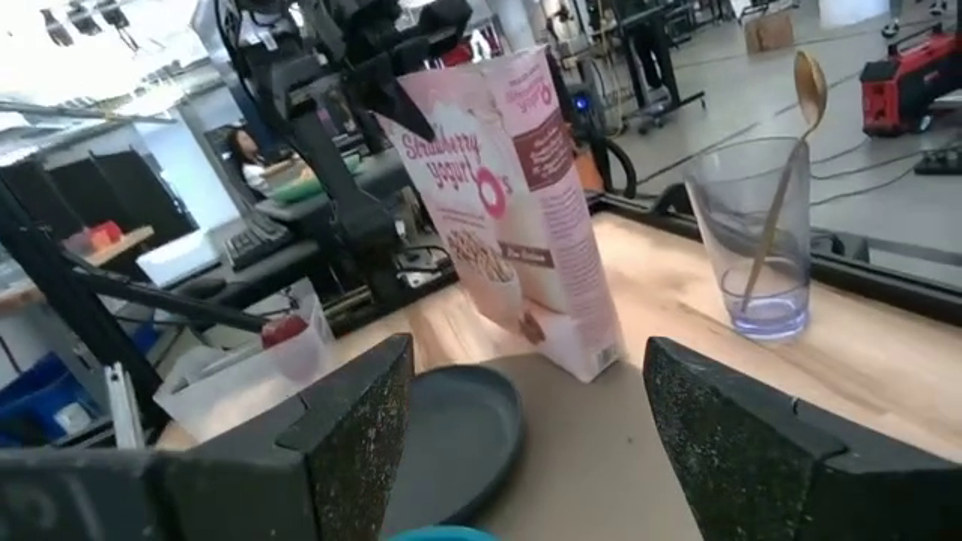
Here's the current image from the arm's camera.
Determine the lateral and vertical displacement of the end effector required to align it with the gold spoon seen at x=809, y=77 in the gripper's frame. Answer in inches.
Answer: Move the gripper 8.1 in right and 2.5 in up.
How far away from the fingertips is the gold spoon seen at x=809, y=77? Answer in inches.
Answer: Distance is 13.1 in.
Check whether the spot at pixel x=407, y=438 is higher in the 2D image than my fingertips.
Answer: No.
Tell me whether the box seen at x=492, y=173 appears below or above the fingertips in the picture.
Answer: The box seen at x=492, y=173 appears above the fingertips in the picture.
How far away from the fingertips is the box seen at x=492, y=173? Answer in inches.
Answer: Distance is 11.4 in.
